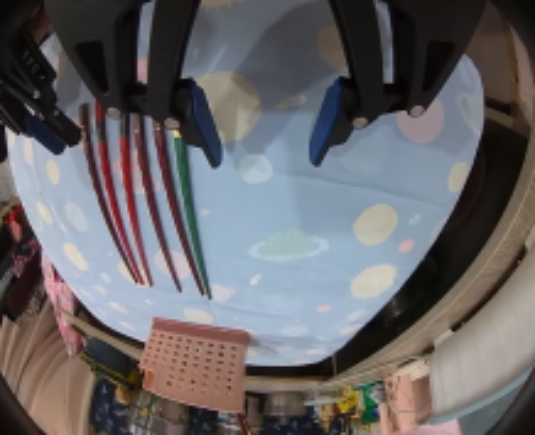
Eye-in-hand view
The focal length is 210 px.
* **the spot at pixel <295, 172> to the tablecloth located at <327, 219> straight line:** 0.05 m
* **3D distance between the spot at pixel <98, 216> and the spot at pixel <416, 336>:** 0.46 m
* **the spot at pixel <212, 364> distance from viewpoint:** 0.26 m
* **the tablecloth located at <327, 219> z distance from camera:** 0.17 m
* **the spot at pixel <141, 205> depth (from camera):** 0.17 m
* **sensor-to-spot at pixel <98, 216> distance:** 0.18 m
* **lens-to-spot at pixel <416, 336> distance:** 0.21 m
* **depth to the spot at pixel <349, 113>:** 0.07 m
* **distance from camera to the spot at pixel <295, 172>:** 0.15 m
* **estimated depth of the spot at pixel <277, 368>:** 0.52 m
